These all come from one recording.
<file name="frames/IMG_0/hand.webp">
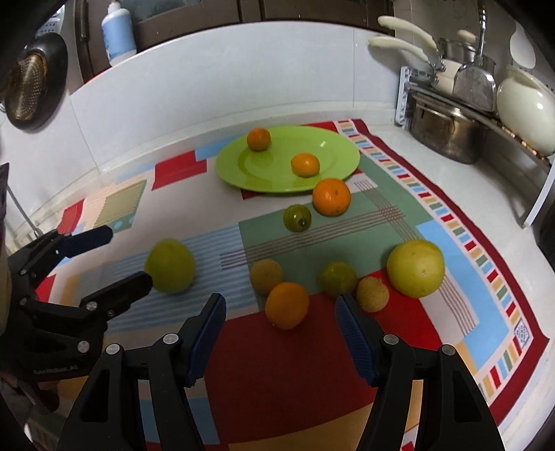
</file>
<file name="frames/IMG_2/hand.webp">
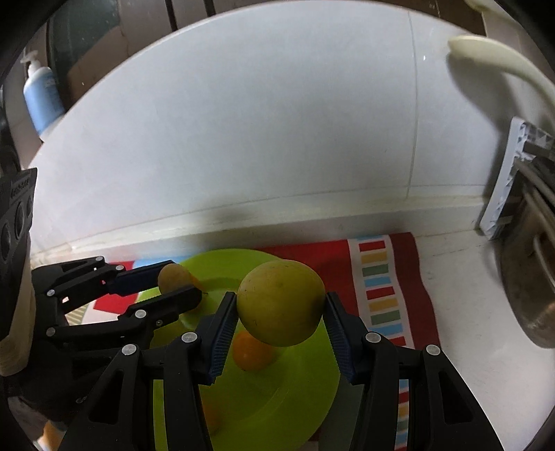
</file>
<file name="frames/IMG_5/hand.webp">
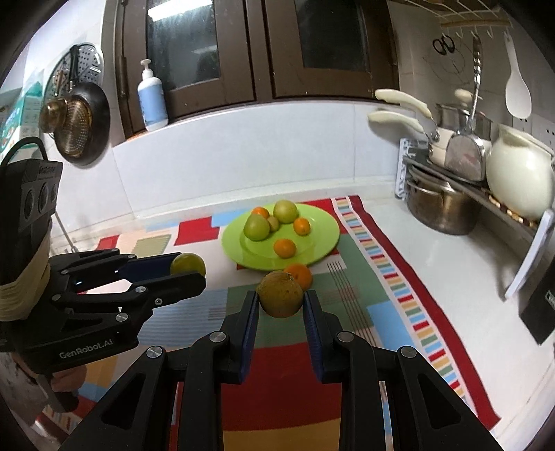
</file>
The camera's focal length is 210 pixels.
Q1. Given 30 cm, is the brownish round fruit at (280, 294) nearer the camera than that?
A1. Yep

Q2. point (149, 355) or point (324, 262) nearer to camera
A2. Point (149, 355)

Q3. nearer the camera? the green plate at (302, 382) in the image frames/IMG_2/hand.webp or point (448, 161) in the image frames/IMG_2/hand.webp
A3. The green plate at (302, 382) in the image frames/IMG_2/hand.webp

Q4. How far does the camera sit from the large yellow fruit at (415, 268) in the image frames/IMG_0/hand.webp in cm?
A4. 13.5 cm

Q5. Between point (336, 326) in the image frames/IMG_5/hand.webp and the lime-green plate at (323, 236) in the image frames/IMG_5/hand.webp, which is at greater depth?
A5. The lime-green plate at (323, 236) in the image frames/IMG_5/hand.webp

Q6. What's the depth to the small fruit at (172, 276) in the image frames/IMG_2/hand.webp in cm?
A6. 14.0 cm

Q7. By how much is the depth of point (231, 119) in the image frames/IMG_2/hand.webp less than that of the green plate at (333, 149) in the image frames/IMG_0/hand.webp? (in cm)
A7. 16.2 cm

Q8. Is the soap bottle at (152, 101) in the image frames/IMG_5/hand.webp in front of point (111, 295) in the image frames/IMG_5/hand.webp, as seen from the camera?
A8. Nope

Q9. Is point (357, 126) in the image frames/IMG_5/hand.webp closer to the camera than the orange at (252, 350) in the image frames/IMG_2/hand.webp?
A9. Nope

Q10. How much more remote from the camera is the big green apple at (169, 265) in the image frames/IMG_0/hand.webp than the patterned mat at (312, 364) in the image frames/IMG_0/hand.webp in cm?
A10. 2.1 cm

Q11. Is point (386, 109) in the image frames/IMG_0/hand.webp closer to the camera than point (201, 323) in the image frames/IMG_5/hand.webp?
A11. Nope

